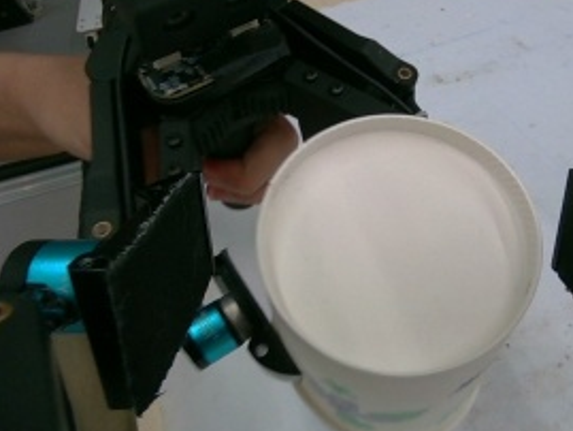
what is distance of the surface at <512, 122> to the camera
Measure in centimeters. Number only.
35.0
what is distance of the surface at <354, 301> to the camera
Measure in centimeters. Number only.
8.3
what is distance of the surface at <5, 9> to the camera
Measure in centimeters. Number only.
204.3
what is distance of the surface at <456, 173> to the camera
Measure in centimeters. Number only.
9.2
